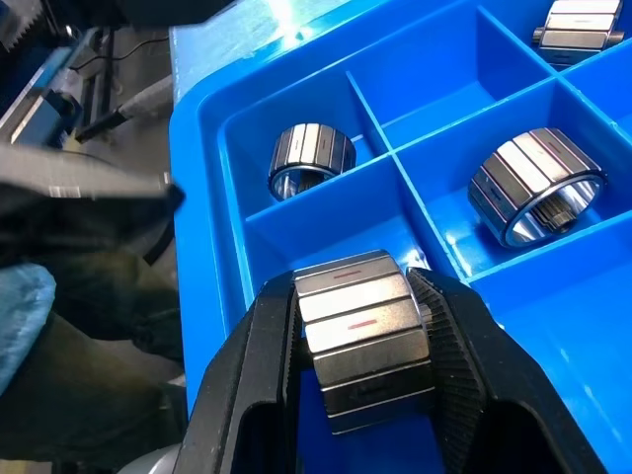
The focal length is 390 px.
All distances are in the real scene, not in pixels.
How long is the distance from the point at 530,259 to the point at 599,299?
3.7 centimetres

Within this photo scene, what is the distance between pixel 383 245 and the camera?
5.80 inches

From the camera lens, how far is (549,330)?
11.5cm

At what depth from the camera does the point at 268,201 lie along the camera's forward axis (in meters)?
0.161

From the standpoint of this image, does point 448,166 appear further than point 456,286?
Yes

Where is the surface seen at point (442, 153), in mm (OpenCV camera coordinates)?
(45, -28, 131)

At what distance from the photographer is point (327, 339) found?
2.98 inches

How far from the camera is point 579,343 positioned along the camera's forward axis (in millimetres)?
110

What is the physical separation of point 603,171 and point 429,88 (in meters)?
0.077

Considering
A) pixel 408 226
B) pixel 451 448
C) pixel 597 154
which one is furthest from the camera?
pixel 408 226

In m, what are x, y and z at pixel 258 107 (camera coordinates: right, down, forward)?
(-0.021, -0.052, 0.156)

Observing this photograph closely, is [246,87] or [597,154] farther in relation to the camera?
[246,87]

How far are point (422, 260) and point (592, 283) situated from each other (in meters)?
0.051

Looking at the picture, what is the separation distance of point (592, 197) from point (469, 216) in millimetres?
37

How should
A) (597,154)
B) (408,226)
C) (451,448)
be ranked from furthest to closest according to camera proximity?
1. (408,226)
2. (597,154)
3. (451,448)

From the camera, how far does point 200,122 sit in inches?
5.83

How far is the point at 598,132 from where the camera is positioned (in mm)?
111

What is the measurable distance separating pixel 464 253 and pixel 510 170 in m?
0.034

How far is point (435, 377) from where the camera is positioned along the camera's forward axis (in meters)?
0.076

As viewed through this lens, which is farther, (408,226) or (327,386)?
(408,226)

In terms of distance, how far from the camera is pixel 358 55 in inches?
5.93

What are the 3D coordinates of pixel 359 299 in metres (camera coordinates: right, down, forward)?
(0.010, 0.013, 0.080)

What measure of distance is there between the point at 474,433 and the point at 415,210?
0.247ft
